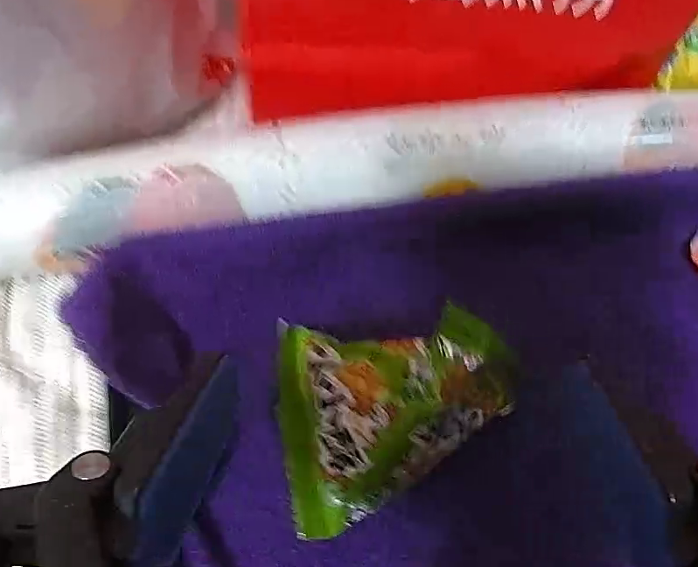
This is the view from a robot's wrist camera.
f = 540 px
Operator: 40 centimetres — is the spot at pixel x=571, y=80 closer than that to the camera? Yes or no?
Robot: Yes
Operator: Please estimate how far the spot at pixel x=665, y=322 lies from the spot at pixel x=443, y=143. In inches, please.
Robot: 5.0 inches
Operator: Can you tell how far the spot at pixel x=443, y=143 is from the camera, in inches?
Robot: 7.6 inches
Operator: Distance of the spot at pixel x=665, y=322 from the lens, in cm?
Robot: 20.9 centimetres
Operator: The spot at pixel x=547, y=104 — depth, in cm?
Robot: 20.9 centimetres
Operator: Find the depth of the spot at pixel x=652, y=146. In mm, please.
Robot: 211 millimetres
